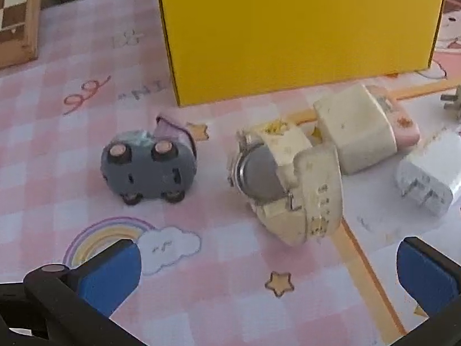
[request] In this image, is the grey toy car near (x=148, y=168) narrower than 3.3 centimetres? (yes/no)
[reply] no
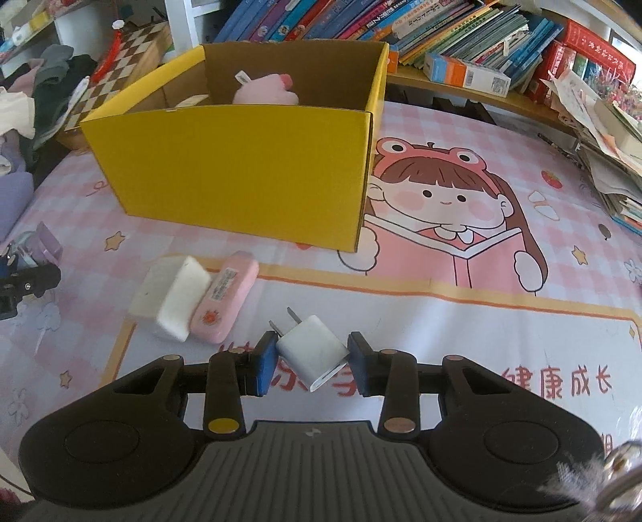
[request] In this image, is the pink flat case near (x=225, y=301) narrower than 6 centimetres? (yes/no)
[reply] yes
